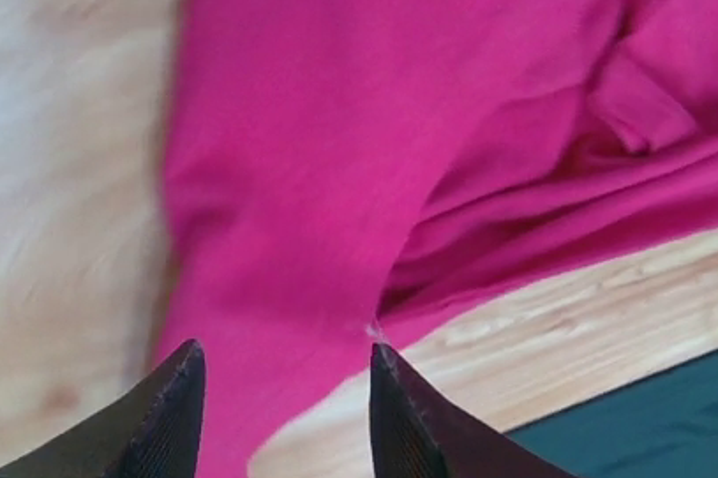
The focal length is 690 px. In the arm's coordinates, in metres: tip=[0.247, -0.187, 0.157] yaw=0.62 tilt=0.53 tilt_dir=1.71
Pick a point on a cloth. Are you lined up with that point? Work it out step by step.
Cloth: pixel (500, 66)
Going straight down, the gripper lands at: (199, 195)
Error right in the picture ≈ 0.113 m
Error up in the picture ≈ 0.048 m
Picture right, in the arm's axes = (cos(yaw), sin(yaw)) = (cos(0.62), sin(0.62)) = (0.814, 0.581)
Picture up, in the arm's axes = (-sin(yaw), cos(yaw)) = (-0.581, 0.814)
Move = error right × picture right + error up × picture up = 0.113 × (0.814, 0.581) + 0.048 × (-0.581, 0.814) = (0.064, 0.105) m
New position = tip + move = (0.247, -0.187) + (0.064, 0.105) = (0.311, -0.082) m
Length of the move = √(0.064² + 0.105²) = 0.123 m
Lined up (within 0.02 m)? 0.123 ≥ 0.02, so no
